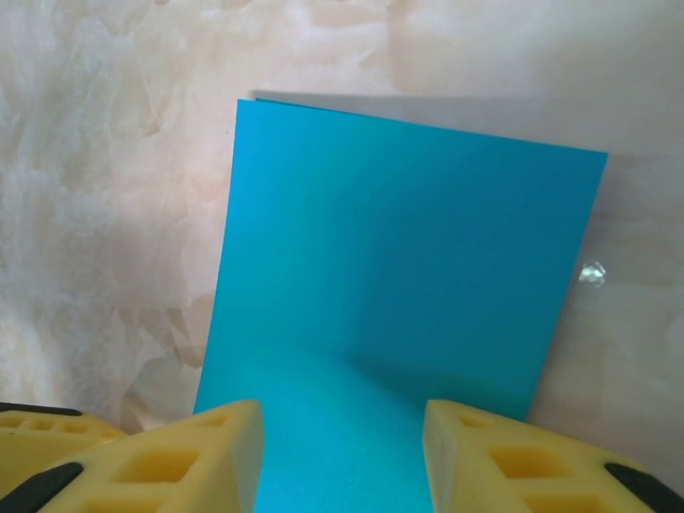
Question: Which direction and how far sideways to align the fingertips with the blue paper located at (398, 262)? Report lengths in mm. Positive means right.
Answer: +12

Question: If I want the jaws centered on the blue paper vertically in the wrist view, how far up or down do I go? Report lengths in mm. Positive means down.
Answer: -30

